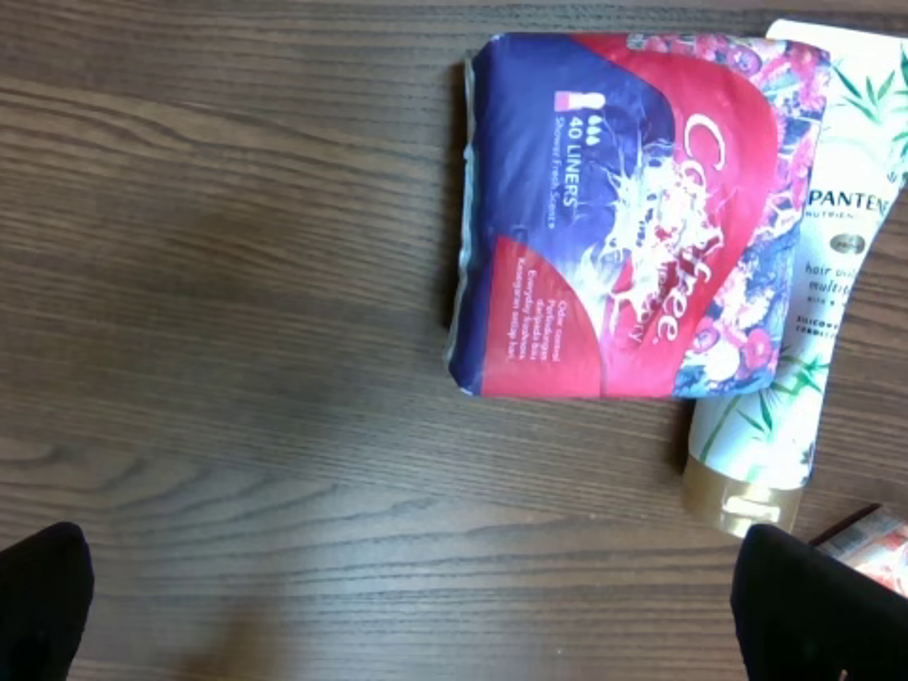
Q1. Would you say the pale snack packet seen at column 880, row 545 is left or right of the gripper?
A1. Right

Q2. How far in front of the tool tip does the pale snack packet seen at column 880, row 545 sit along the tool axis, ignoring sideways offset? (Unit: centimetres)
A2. Approx. 15.6 cm

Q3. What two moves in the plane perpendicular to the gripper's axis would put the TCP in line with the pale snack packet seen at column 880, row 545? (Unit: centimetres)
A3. Right by 23.8 cm / down by 15.1 cm

